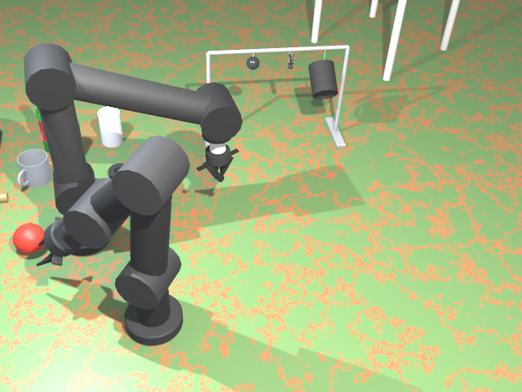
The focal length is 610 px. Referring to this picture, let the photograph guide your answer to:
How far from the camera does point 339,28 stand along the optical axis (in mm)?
2635

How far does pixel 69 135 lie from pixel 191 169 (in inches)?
21.63

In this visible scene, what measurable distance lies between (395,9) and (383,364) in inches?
75.05

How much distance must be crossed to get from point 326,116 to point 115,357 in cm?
113.6

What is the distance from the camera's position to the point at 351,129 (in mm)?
2083

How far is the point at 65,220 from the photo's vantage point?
49.26 inches

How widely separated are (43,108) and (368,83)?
4.438 feet

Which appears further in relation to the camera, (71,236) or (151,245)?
(71,236)

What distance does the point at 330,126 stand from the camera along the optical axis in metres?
2.071

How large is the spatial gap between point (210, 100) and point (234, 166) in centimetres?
46.9

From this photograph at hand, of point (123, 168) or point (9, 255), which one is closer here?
point (123, 168)

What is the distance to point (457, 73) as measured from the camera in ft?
7.853

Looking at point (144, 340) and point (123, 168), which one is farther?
point (144, 340)

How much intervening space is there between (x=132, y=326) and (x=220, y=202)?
0.500 m

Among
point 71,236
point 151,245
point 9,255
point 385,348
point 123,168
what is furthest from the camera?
point 9,255

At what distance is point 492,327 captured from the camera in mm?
1488

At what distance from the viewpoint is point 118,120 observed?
1.906 m

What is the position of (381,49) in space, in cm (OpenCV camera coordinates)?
(49.5, -60.2, 251.5)

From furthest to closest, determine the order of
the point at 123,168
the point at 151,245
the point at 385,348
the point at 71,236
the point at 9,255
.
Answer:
the point at 9,255 → the point at 385,348 → the point at 71,236 → the point at 151,245 → the point at 123,168

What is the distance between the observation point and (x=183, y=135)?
201.6cm

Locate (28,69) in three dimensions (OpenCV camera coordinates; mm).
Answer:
(-481, -261, 1267)

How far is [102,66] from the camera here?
2316mm

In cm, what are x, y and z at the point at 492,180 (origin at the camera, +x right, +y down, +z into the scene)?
(72.2, -4.7, 191.0)
